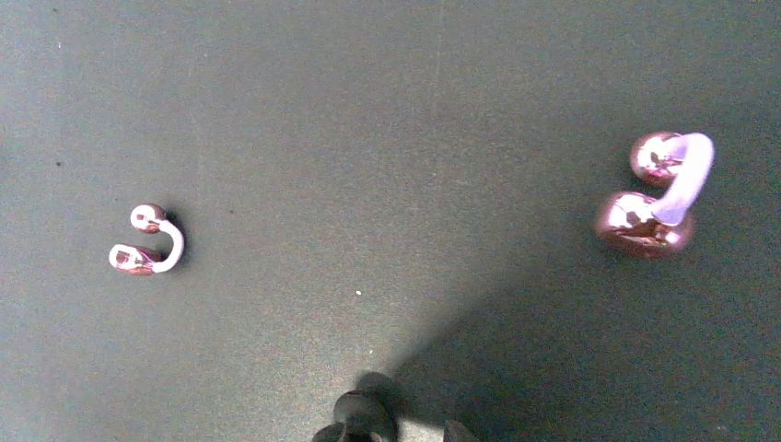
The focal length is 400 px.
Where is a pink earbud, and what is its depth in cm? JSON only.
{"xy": [644, 225], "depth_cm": 8.2}
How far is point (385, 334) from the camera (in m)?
0.12
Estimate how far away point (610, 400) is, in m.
0.09
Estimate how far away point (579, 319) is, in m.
0.10
